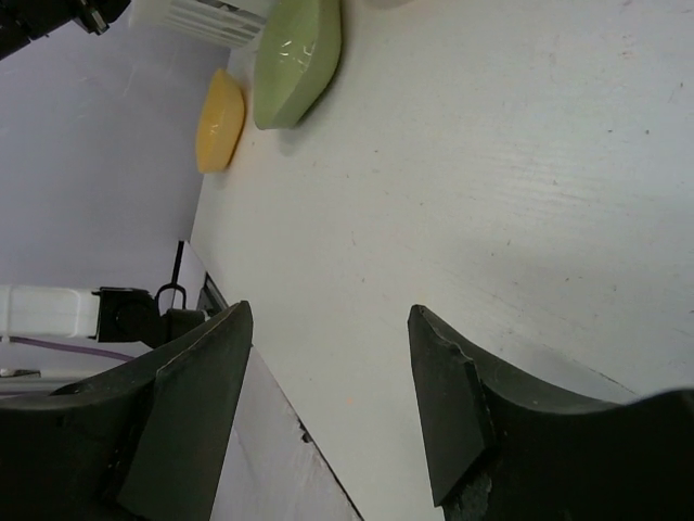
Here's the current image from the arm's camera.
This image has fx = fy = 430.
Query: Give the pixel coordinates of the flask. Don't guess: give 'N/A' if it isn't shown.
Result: N/A
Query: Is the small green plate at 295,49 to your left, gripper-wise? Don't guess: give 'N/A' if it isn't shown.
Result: yes
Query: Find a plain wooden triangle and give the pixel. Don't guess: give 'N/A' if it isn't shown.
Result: N/A
